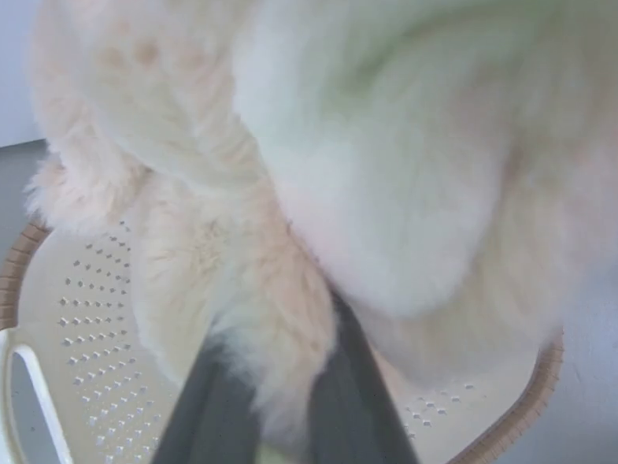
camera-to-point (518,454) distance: 14.8 inches
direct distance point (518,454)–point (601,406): 4.0 inches
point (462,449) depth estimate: 9.0 inches
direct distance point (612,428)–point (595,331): 3.7 inches
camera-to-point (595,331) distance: 16.1 inches
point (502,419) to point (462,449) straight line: 1.2 inches
